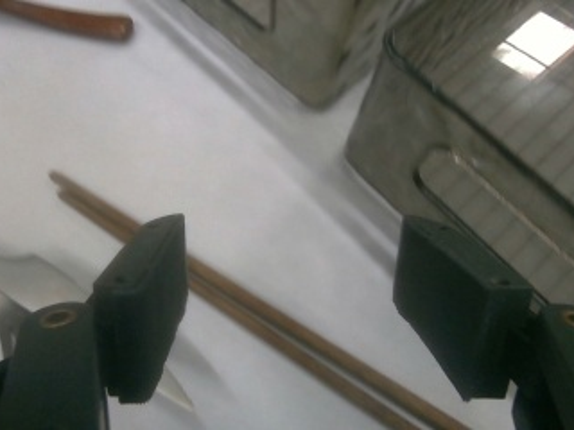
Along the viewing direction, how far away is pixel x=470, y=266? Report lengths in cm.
~7.6 centimetres
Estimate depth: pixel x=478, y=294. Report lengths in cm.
~7.2 centimetres
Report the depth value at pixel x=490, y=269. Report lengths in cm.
~7.5 centimetres
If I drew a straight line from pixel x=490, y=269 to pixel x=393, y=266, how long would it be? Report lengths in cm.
~11.1 centimetres
